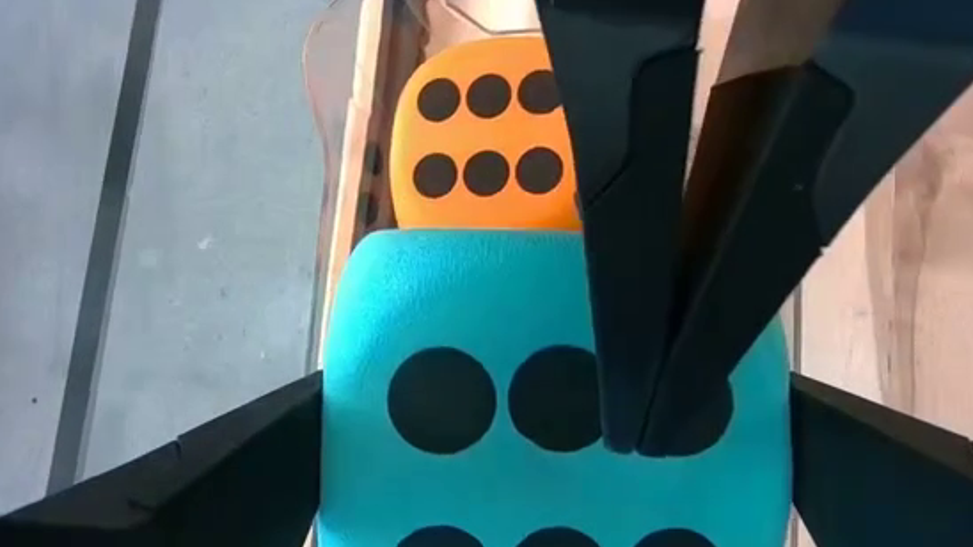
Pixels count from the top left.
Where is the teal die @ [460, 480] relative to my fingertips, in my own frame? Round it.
Left 2 cm / down 0 cm / back 2 cm
